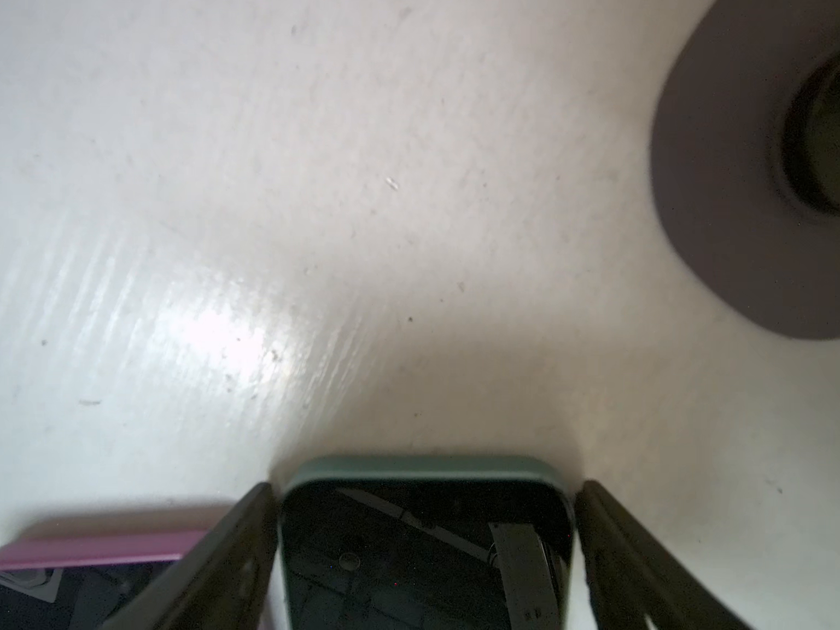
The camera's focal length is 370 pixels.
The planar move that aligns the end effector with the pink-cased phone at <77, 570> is 84 mm left and 7 mm down.
